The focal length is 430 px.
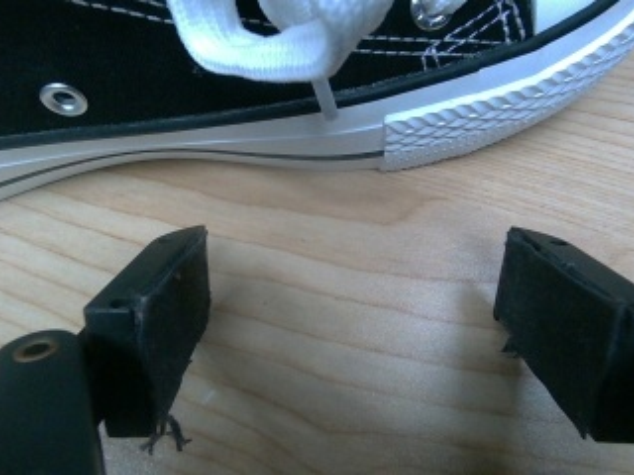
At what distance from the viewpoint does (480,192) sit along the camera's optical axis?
4.82 inches

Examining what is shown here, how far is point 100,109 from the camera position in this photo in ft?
0.295

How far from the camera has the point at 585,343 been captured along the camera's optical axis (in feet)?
0.221

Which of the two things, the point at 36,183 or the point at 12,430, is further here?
the point at 36,183

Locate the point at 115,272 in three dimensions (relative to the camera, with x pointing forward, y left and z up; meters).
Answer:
(0.110, 0.052, -0.009)

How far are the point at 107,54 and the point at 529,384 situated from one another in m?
0.112

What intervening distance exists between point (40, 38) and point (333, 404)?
0.092 metres

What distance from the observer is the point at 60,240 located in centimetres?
11.5

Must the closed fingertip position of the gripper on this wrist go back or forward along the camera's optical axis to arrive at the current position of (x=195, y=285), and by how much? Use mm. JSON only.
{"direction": "back", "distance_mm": 29}

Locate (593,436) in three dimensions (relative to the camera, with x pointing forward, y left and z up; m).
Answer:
(0.067, -0.043, -0.031)

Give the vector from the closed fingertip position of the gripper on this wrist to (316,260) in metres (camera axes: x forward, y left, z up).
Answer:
(0.000, 0.007, 0.001)

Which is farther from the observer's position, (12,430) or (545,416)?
(545,416)

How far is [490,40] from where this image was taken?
0.096 meters

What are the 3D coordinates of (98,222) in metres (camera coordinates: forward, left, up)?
(0.118, 0.060, 0.004)

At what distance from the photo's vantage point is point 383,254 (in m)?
0.113

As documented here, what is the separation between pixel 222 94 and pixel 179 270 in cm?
4.0

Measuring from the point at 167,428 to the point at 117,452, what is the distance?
11mm

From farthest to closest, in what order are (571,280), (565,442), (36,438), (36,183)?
(36,183), (565,442), (571,280), (36,438)

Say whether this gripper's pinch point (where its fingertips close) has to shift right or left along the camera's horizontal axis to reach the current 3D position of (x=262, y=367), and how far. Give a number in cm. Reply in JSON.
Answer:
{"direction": "left", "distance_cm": 2.0}

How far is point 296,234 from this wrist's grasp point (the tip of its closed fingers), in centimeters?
1.5

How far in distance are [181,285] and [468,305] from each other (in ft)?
0.225

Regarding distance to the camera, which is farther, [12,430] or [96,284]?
[96,284]

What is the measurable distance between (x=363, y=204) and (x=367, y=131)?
24 millimetres

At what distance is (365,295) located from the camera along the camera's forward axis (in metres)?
0.107

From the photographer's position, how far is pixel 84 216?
11.9 centimetres

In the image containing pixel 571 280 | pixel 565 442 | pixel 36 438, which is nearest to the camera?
pixel 36 438

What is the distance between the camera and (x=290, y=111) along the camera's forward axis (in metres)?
0.096
